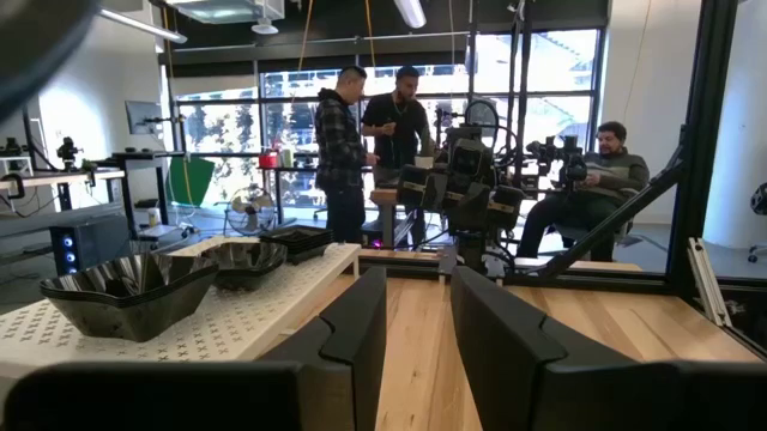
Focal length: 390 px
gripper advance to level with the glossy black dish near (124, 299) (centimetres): 10.8
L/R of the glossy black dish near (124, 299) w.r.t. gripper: left
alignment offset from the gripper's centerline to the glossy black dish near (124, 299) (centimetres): 17.1 left / 7.2 down
